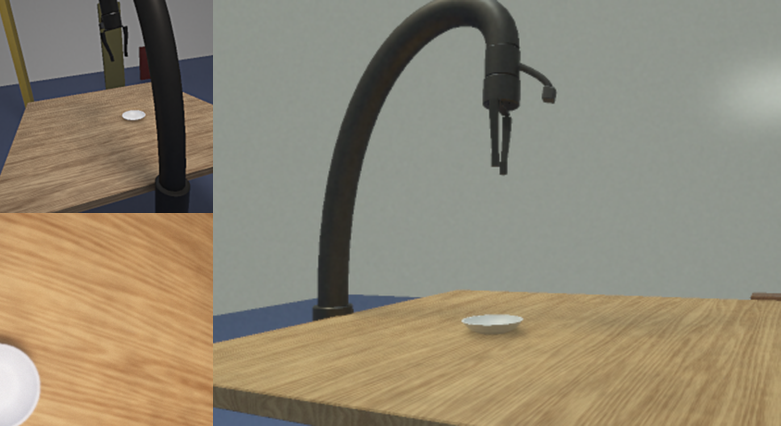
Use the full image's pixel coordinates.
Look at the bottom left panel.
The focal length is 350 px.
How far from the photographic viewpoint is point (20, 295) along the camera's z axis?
16.34 inches

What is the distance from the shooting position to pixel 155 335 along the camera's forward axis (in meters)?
0.51

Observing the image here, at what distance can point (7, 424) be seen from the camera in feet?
1.31

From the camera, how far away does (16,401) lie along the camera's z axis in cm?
41.4

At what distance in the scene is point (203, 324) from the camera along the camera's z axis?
54.7cm

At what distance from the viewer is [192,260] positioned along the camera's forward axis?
53.1 cm
